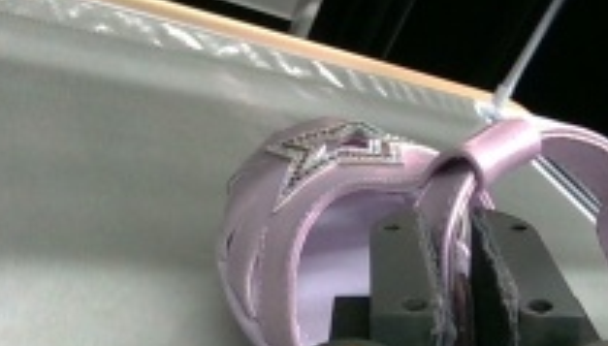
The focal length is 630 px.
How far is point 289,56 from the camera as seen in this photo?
41.7 cm

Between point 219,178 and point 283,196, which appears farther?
point 219,178

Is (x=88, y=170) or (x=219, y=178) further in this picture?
(x=219, y=178)

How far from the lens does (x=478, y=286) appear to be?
88mm

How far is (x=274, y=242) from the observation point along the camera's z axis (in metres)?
0.143

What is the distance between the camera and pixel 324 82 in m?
0.407

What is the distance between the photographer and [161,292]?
0.201 metres

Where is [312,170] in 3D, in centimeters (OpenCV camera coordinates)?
(0.3, -0.1, 15.5)

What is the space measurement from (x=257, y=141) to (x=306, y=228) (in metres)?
0.172

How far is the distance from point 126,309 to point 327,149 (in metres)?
0.078

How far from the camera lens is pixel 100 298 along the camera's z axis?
190 mm

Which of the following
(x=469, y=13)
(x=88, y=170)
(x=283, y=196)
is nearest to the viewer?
(x=283, y=196)

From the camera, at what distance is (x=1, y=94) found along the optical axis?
0.259 metres

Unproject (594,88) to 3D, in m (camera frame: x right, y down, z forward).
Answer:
(0.662, -0.194, 1.376)

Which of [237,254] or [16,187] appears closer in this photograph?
[237,254]

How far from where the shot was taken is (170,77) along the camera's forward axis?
0.327 meters

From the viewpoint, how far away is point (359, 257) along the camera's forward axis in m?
0.172

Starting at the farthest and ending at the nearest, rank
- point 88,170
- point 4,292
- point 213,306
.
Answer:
point 88,170 → point 213,306 → point 4,292

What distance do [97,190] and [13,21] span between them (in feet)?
0.405

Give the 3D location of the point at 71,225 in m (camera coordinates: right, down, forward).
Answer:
(-0.073, 0.017, 0.212)

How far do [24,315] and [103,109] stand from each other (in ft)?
0.399

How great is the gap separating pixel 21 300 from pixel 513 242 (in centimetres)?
14.1

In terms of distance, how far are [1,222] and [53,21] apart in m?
0.153
